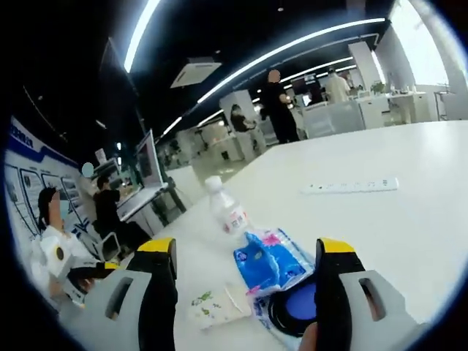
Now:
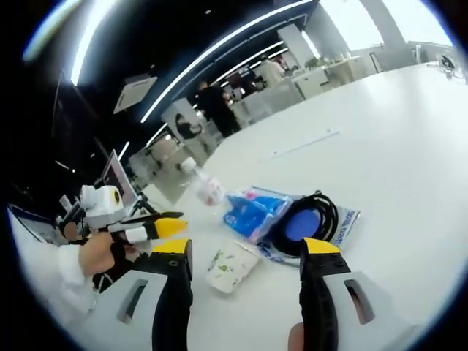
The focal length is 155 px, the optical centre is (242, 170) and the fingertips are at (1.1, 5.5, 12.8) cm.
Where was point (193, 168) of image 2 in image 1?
[217, 189]
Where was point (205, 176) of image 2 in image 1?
[228, 201]
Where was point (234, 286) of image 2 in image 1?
[210, 327]
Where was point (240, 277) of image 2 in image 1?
[220, 323]
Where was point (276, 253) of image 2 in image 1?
[266, 316]
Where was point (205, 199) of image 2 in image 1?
[222, 224]
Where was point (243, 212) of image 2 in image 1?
[255, 259]
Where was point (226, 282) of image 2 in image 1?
[203, 323]
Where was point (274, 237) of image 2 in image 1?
[274, 303]
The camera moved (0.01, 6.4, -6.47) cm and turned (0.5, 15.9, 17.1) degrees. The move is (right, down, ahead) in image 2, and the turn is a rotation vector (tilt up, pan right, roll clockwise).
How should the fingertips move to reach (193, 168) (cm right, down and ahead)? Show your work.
Match in image 1: (217, 189)
Lens distortion: small
With the camera's turn undone = (217, 189) rotated by (-0.5, -15.9, -17.1) degrees = (178, 206)
Shift in y = 206 - 168 = 38 px
Pixels from centre = 206 - 170 = 36 px
Depth = (focal length * move down - pixels from centre * move ahead) / shift = (155 * 6.4 - 36 * (-6.47)) / 38 = (992 - (-232.92)) / 38 = 1224.92 / 38 = 32.2 cm
Right of the camera: about -10.6 cm
Down from the camera: about -0.5 cm
Offset = (right, down, depth) - fingertips = (-10.6, -0.5, 32.2) - (1.1, 5.5, 12.8) = (-11.7, -6.0, 19.4) cm
Between the fingers? no
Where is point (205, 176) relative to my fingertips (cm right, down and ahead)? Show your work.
Match in image 1: (228, 201)
Lens distortion: small
With the camera's turn undone = (228, 201) rotated by (-0.5, -15.9, -17.1) degrees = (194, 214)
Shift in y = 214 - 176 = 38 px
Pixels from centre = 214 - 170 = 44 px
Depth = (focal length * move down - pixels from centre * move ahead) / shift = (155 * 6.4 - 44 * (-6.47)) / 38 = (992 - (-284.68)) / 38 = 1276.68 / 38 = 33.6 cm
Right of the camera: about -8.4 cm
Down from the camera: about 1.3 cm
Offset = (right, down, depth) - fingertips = (-8.4, 1.3, 33.6) - (1.1, 5.5, 12.8) = (-9.5, -4.2, 20.8) cm
Between the fingers? no
